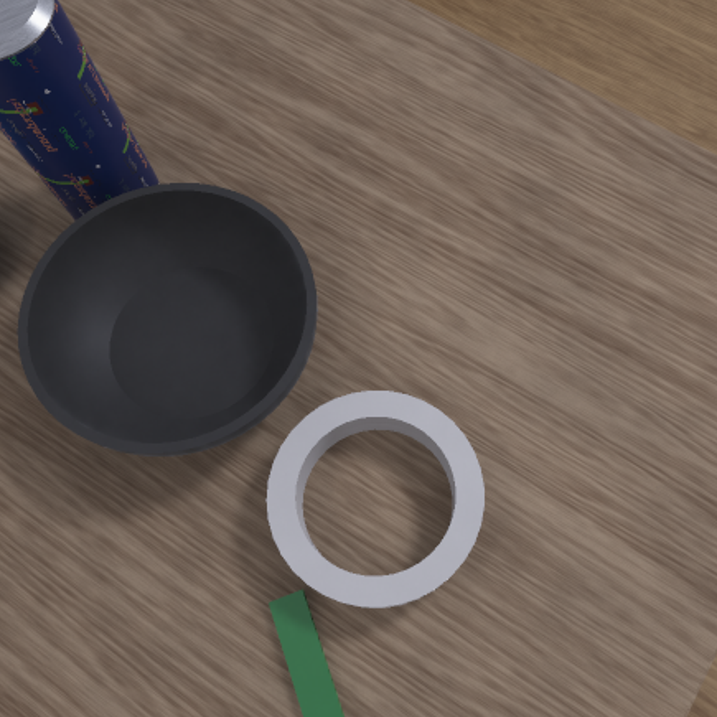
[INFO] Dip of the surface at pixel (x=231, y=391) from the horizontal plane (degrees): 1
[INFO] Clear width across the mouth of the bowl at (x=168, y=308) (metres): 0.135
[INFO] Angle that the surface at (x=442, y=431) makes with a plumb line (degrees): 89
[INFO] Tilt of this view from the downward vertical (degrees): 22
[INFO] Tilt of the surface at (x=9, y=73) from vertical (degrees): 0
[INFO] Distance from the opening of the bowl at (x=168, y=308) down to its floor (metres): 0.039
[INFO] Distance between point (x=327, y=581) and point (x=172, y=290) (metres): 0.184
